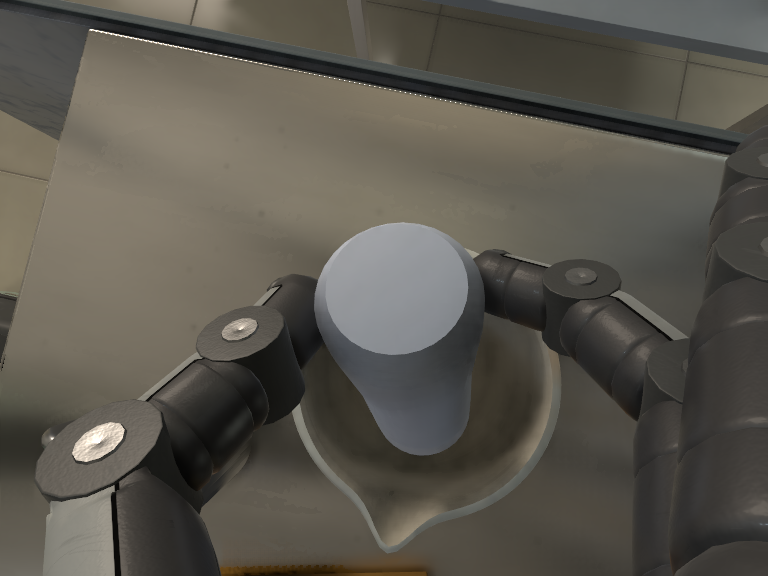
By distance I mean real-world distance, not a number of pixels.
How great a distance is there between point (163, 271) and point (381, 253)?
1.073 feet

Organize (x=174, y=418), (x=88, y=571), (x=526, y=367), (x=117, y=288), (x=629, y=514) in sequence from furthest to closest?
1. (x=117, y=288)
2. (x=629, y=514)
3. (x=526, y=367)
4. (x=174, y=418)
5. (x=88, y=571)

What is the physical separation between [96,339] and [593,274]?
15.43 inches

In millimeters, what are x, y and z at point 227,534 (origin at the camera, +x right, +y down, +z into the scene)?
(-115, 181, 385)

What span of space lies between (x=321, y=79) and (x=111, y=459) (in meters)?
0.372

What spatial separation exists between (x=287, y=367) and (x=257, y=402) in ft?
0.035

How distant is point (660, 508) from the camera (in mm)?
69

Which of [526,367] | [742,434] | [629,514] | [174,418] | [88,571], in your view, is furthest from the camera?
[629,514]

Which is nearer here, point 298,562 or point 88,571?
point 88,571

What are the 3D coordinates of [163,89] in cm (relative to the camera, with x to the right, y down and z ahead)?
(-17.3, -15.5, 41.0)

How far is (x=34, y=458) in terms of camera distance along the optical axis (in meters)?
0.395

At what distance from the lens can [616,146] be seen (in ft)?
1.288

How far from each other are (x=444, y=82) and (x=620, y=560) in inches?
14.65

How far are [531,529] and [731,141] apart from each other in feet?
1.051

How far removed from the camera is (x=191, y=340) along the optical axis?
1.299 feet

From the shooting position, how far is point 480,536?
378 mm

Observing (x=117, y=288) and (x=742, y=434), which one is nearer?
(x=742, y=434)

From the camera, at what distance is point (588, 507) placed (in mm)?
376

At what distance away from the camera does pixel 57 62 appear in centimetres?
52.1

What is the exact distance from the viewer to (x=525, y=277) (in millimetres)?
118

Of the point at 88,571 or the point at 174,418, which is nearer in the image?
the point at 88,571

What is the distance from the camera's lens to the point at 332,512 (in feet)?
1.257

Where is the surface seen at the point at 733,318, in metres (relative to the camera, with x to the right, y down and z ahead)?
(0.041, 0.004, 0.062)
